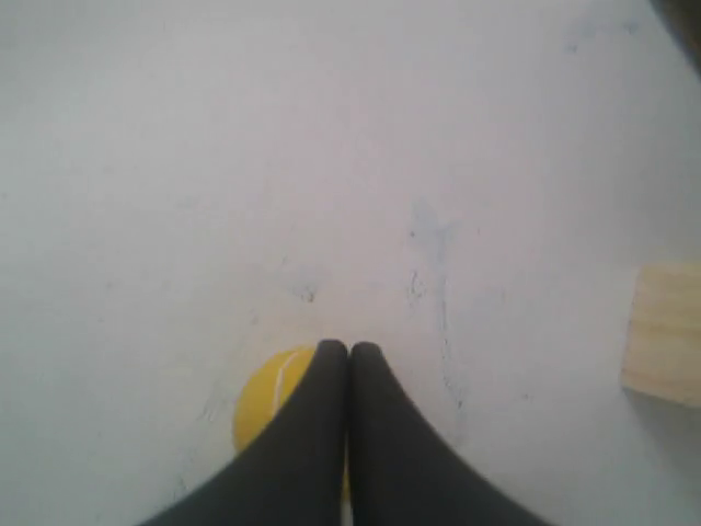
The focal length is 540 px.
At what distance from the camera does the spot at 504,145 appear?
0.255 m

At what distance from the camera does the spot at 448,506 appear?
0.062 m

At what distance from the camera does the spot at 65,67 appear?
0.243 m

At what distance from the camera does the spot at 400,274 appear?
0.243 m

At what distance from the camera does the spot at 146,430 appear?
0.226 m

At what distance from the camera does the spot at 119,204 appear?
0.237 m

